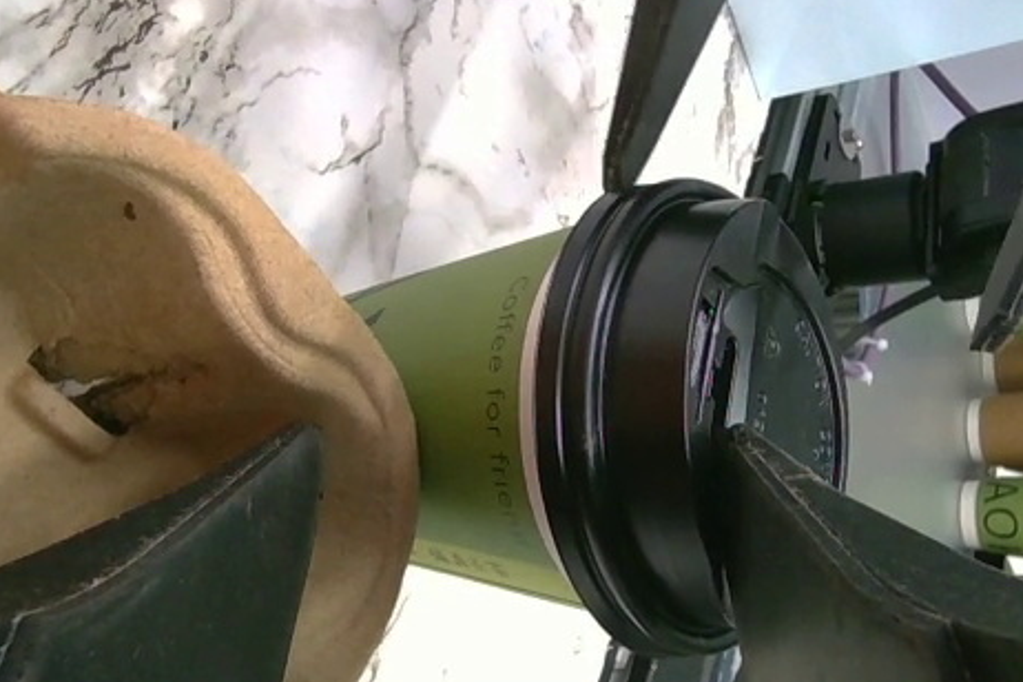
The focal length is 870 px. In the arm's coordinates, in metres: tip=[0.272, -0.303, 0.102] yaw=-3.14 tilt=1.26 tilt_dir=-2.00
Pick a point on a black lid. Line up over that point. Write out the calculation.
Black lid: at (685, 319)
Spot straight below the gripper: (513, 445)
Error right in the image ≈ 0.001 m
Error up in the image ≈ 0.018 m
Image right, in the arm's axes = (cos(yaw), sin(yaw)) = (cos(-3.14), sin(-3.14)) = (-1.000, -0.002)
Image up, in the arm's axes = (-sin(yaw), cos(yaw)) = (0.002, -1.000)
Move = error right × image right + error up × image up = 0.001 × (-1.000, -0.002) + 0.018 × (0.002, -1.000) = (-0.001, -0.018) m
Target = tip + move = (0.272, -0.303) + (-0.001, -0.018) = (0.271, -0.321) m
Length of the move = √((-0.001)² + (-0.018)²) = 0.018 m
Lined up already (within 0.02 m)? 0.018 < 0.02, so yes
